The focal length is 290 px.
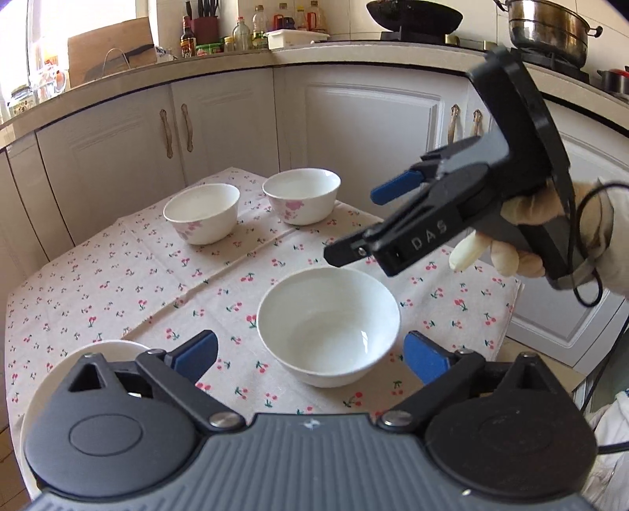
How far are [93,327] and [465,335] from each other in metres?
0.41

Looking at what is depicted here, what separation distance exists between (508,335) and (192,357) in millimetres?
937

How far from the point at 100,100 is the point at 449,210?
71.3 cm

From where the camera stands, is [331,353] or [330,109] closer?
[331,353]

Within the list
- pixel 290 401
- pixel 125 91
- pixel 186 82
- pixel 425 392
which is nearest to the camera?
pixel 425 392

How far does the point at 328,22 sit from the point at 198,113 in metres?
0.86

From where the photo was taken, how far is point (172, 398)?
0.07m

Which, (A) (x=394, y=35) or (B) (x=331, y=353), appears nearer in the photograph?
(B) (x=331, y=353)

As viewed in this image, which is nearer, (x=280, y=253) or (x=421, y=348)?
(x=421, y=348)

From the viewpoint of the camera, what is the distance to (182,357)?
0.324 ft

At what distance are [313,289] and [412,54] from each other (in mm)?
586

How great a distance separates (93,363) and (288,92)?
0.97m

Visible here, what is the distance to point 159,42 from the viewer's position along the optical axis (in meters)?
0.82

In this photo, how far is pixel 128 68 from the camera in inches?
28.57

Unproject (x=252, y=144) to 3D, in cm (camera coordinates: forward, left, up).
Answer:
(90.9, 19.7, 40.1)

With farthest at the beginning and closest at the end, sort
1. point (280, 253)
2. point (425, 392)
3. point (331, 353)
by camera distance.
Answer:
point (280, 253) > point (331, 353) > point (425, 392)

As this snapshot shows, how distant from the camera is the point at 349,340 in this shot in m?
0.25

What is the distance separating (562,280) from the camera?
16.3cm

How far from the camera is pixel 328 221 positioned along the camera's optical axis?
1.364 feet

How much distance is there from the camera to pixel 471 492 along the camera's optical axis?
0.04 m

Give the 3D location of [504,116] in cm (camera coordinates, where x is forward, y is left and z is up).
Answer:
(10.9, -9.7, 7.4)

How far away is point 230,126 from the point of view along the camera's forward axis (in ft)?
2.67

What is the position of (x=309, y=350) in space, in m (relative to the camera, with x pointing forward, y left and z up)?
(0.248, 0.002, -0.075)
